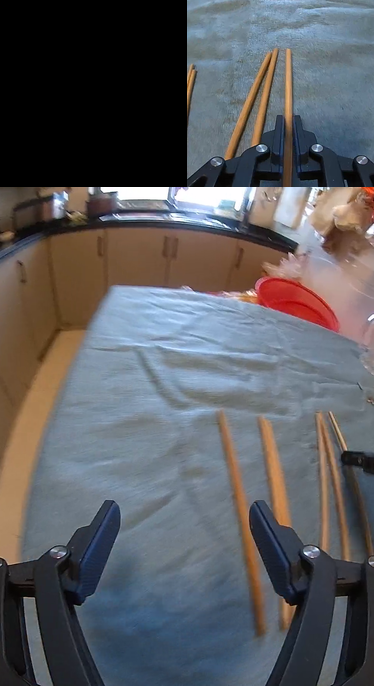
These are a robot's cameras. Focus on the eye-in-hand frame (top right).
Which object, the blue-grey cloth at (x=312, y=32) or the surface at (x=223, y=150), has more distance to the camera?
The blue-grey cloth at (x=312, y=32).
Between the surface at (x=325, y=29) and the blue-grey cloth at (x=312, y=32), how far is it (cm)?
Approx. 1.7 cm.
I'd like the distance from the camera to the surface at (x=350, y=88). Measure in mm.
Approx. 134 mm.
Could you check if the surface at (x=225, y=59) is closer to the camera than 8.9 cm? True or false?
False.
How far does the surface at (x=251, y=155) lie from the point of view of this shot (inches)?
Approx. 3.0 in.
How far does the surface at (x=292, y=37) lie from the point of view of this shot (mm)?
Approx. 153 mm.
